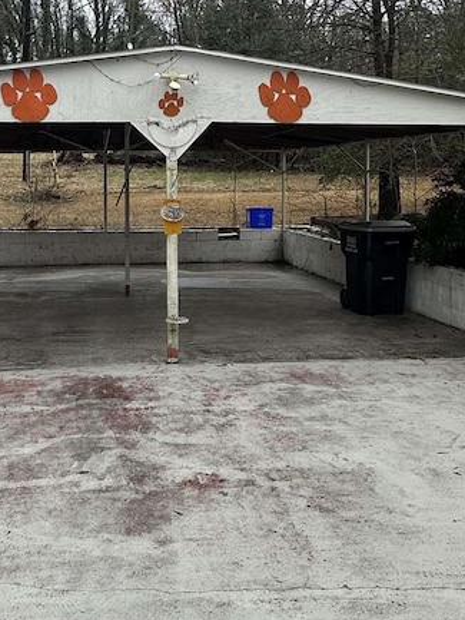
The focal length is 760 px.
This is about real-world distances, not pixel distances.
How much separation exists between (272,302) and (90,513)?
6.77 meters

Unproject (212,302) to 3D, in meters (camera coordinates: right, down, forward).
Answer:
(-0.28, -0.11, 10.63)

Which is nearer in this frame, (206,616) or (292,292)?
(206,616)

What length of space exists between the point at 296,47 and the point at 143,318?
614 cm

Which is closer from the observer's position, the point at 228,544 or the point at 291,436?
the point at 228,544

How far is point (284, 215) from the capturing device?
15.5 m

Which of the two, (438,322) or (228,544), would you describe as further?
(438,322)

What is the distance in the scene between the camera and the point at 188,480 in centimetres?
468

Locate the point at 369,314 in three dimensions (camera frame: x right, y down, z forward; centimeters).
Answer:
(168, 2, 983)

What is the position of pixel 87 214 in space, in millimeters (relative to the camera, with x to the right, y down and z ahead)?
(-2969, -1958, 15463)

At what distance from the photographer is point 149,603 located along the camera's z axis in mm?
3415

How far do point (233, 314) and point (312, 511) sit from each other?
5.57 meters

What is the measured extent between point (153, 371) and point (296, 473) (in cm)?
242

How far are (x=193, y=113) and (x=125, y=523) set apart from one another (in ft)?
13.5

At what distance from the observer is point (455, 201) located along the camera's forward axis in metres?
8.99

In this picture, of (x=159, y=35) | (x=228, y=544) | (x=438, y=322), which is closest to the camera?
(x=228, y=544)

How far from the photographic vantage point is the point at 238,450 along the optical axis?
17.0 ft

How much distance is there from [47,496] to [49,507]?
0.47ft

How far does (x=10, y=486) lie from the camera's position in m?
4.51

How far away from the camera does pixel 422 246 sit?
9.26 meters

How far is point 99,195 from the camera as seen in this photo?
16.5m

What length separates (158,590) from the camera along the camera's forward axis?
3512 millimetres

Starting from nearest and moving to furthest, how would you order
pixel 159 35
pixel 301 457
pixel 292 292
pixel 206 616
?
pixel 206 616 → pixel 301 457 → pixel 292 292 → pixel 159 35
